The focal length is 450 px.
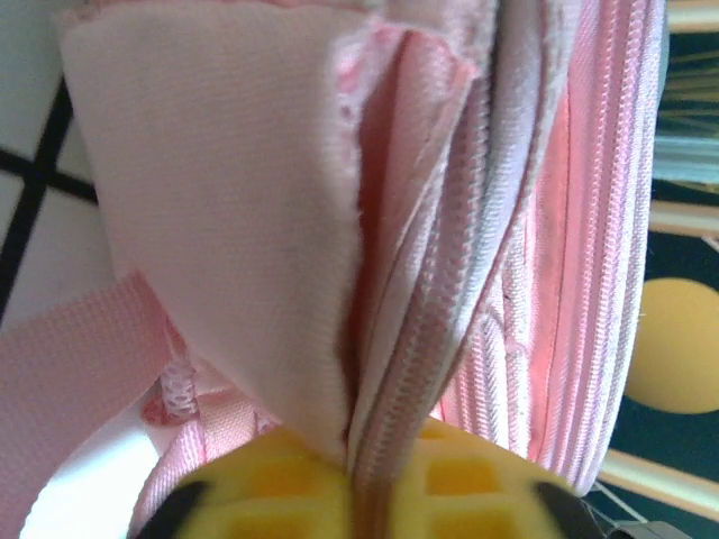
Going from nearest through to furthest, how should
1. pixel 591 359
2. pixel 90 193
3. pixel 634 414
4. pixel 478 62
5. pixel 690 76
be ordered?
1. pixel 478 62
2. pixel 90 193
3. pixel 591 359
4. pixel 690 76
5. pixel 634 414

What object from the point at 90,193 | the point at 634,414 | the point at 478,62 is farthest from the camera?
the point at 634,414

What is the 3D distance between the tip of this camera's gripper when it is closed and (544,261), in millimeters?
75

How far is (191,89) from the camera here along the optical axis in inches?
2.57

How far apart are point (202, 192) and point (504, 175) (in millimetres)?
45

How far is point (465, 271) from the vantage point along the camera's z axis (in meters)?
0.061

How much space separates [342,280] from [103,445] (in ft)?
0.258

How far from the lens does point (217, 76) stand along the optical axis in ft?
0.207

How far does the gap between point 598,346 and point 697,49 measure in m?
0.485

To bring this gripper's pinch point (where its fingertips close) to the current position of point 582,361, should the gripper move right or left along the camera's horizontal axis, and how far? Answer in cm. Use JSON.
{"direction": "right", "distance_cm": 6.5}

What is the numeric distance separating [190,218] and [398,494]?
0.170 ft

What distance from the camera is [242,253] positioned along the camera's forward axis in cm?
6.8

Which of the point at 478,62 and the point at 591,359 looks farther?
the point at 591,359

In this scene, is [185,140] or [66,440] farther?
[66,440]

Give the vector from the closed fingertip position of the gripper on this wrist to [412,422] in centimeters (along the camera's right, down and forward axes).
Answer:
(0.7, -1.2, -2.9)

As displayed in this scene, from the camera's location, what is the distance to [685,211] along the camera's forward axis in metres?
0.611

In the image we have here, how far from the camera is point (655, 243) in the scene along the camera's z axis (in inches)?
24.32

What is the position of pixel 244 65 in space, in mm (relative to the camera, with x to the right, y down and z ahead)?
(-16, -28, 61)

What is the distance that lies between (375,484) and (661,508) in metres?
0.684

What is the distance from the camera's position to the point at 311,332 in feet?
0.217

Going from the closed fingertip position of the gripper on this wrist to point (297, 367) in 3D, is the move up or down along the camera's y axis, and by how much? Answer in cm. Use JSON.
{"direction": "up", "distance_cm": 1.9}

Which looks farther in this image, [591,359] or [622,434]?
[622,434]

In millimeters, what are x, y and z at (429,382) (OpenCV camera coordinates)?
(10, 16, 64)

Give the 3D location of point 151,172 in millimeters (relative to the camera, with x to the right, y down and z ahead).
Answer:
(-34, -17, 73)

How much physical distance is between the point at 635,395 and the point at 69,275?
26.96 inches

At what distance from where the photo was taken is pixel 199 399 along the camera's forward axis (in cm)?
10.6

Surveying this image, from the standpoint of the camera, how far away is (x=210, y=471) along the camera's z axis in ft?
0.217
